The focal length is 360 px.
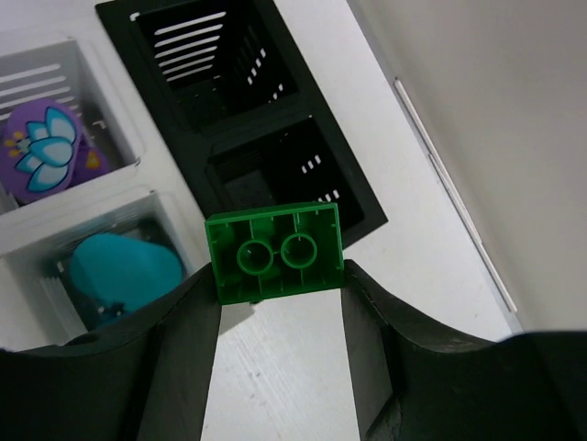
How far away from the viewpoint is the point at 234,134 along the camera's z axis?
21.4 centimetres

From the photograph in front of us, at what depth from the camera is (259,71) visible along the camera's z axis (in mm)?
265

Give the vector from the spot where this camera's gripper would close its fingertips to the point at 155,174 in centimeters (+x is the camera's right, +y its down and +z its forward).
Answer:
(-7.0, -4.6, 4.6)

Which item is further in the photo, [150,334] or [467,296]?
[467,296]

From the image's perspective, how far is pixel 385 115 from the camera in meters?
0.419

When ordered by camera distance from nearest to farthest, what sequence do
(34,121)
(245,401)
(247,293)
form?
(247,293) → (34,121) → (245,401)

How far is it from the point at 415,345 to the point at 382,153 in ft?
1.207

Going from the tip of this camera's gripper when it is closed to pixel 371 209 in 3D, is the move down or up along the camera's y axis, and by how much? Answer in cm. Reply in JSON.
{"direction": "up", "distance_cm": 2.8}

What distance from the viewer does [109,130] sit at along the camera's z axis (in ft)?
0.825

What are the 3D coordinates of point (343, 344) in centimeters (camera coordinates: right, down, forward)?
(4.8, 12.1, 35.8)

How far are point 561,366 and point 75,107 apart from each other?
29.3cm

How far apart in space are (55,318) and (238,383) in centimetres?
17.6

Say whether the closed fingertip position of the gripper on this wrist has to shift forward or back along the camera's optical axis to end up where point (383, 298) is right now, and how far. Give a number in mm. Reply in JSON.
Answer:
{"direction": "back", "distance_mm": 48}

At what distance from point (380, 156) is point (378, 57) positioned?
0.437 feet

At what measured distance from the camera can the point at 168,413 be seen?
83 millimetres

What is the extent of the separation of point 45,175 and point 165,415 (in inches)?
7.45

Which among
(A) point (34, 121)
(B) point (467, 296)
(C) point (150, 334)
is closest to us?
(C) point (150, 334)

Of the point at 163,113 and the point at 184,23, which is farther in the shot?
the point at 184,23

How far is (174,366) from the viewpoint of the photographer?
0.288ft

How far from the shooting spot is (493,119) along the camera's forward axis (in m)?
0.383

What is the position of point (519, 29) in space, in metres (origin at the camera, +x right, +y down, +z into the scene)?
(0.202, -0.174, 0.323)

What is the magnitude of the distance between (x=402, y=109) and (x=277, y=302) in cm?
28.6

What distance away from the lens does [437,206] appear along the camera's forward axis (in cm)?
42.8

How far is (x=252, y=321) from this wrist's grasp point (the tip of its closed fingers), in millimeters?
197

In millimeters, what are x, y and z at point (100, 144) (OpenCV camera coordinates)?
(-150, -60, 276)

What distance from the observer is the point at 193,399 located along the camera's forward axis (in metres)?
0.103

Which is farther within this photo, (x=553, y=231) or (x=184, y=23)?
(x=553, y=231)
